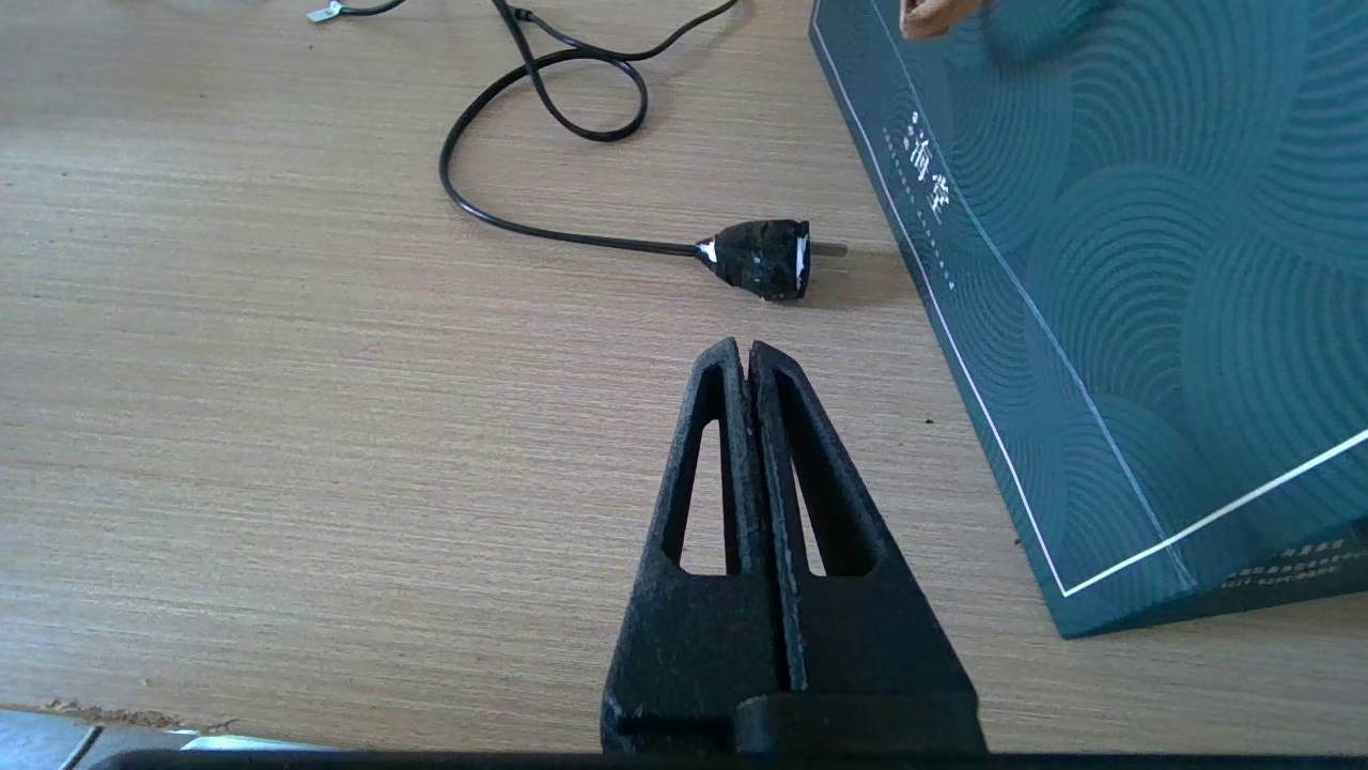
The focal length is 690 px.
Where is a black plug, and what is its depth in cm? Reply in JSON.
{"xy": [757, 255], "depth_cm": 25.5}
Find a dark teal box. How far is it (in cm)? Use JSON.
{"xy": [1114, 145], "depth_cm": 15.8}
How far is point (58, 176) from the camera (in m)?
0.30
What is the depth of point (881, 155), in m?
0.28
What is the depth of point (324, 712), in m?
0.19
